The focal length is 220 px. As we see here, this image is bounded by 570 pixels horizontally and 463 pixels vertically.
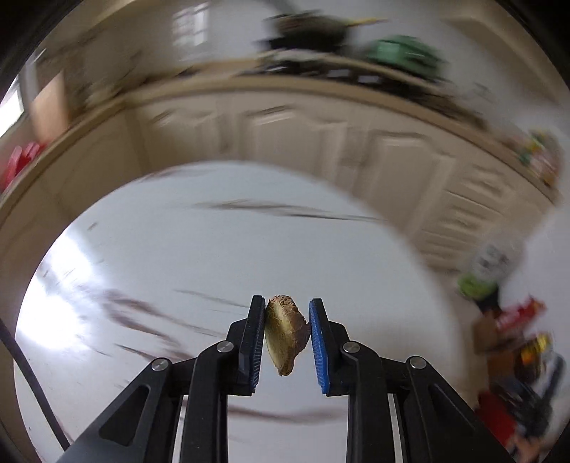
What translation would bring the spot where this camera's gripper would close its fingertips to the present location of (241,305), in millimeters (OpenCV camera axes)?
(-36, 13, 58)

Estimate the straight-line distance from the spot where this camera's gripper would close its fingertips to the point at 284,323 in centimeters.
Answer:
2.9

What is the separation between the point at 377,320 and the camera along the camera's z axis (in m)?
0.180

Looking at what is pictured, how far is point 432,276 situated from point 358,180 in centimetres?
76.7

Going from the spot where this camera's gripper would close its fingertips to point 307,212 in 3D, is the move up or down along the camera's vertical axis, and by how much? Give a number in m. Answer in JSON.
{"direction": "up", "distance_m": 0.080}

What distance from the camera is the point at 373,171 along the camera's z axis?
0.671 metres

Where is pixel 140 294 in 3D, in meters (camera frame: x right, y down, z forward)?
(-0.143, 0.044, 0.187)

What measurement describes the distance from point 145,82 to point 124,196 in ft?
3.571

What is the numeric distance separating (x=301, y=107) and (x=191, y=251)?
547mm

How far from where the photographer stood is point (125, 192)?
0.288m

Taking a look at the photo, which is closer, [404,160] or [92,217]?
[92,217]

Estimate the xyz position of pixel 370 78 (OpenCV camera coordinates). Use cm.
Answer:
(27.2, -54.1, 50.5)

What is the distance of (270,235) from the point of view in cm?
23.8

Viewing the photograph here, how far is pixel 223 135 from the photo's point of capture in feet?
2.162

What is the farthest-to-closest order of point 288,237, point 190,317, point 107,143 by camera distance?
point 107,143, point 288,237, point 190,317

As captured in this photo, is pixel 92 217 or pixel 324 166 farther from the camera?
pixel 324 166

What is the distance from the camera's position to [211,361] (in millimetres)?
69

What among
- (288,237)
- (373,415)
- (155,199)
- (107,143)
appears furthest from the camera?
(107,143)

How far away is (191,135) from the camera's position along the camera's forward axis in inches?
26.29

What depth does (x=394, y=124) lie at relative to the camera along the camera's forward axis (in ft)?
1.712

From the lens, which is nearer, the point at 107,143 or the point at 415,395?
the point at 415,395

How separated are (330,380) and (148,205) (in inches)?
12.09

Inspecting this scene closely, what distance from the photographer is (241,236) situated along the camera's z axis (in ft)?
0.777

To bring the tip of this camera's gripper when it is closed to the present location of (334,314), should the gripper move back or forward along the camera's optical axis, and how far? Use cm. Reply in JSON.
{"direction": "forward", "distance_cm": 5.4}

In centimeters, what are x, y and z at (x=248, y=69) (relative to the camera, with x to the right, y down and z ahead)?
(-13.3, -68.6, 63.6)

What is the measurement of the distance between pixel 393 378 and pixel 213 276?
17.9 cm

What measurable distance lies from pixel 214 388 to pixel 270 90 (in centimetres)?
67.9
